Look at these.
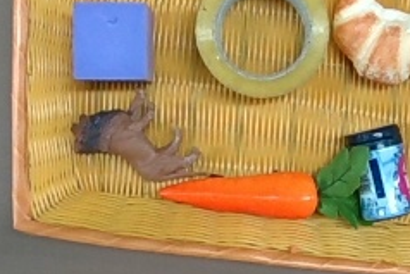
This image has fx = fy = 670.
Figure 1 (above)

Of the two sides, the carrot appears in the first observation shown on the right.
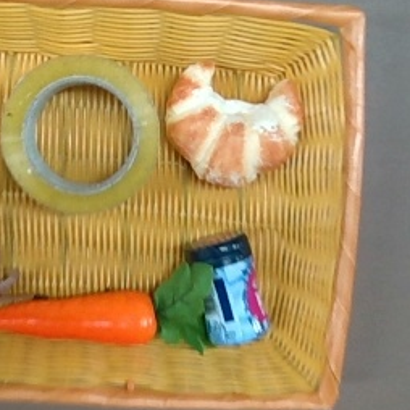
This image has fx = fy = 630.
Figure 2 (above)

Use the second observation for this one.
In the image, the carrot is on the left.
